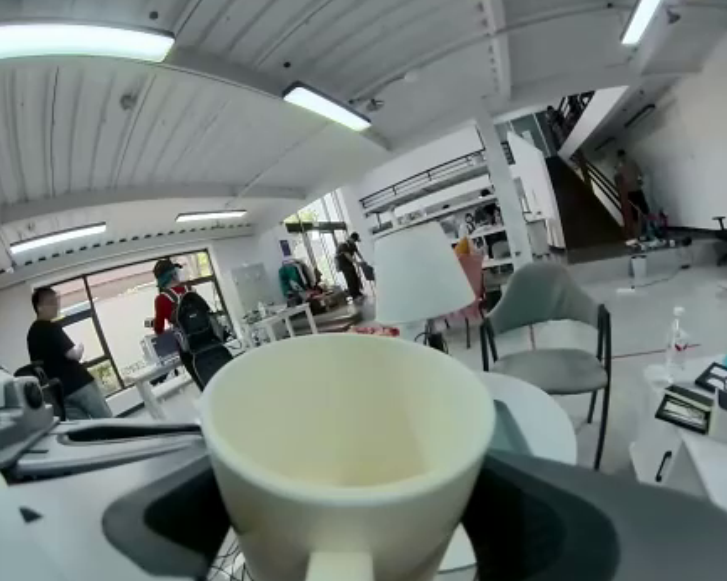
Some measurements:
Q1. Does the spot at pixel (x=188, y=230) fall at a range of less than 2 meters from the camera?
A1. Nope

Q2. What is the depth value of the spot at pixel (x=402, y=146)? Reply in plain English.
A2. The range from the camera to the spot at pixel (x=402, y=146) is 3.830 meters.

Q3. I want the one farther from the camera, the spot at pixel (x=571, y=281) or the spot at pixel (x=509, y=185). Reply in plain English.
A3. Ranking the spot at pixel (x=571, y=281) and the spot at pixel (x=509, y=185) by depth, the farther comes out as the spot at pixel (x=509, y=185).

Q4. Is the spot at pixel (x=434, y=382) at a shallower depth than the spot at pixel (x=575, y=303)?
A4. Yep

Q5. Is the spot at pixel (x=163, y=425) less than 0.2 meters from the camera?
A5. Yep

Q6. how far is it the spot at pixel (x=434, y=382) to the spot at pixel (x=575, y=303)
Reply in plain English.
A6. The spot at pixel (x=575, y=303) lies at a distance from the spot at pixel (x=434, y=382) of about 1.207 meters.

